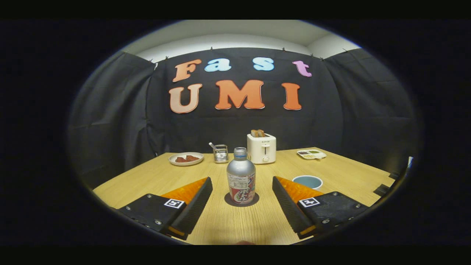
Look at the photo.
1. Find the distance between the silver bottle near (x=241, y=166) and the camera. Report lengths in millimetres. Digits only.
246
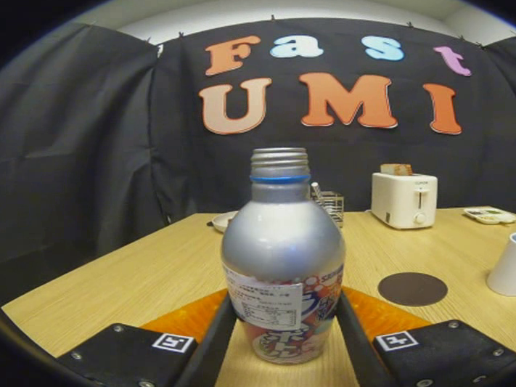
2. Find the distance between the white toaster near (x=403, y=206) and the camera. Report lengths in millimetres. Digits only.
488
